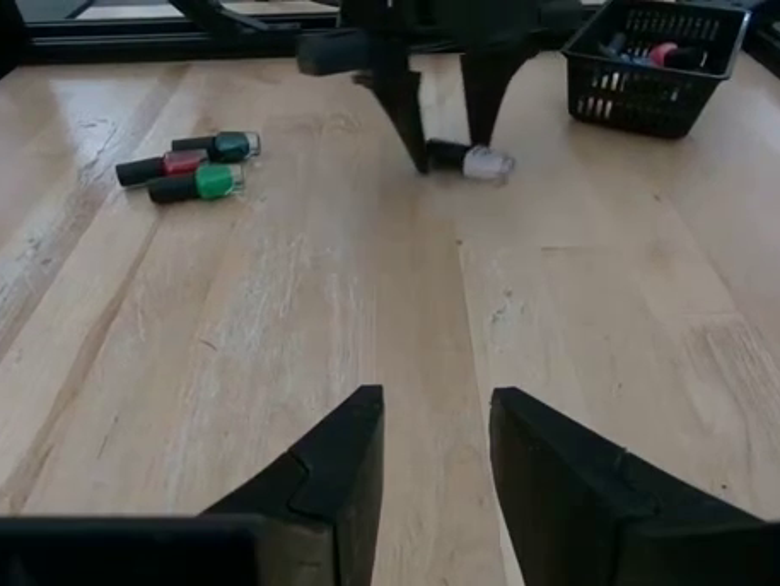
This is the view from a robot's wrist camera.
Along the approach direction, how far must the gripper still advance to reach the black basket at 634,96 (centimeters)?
32.6 cm
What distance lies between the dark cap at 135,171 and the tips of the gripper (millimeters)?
339 mm
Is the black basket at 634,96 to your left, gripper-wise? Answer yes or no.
no
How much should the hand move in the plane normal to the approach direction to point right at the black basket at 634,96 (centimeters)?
16.9 cm to the right; 6.1 cm up
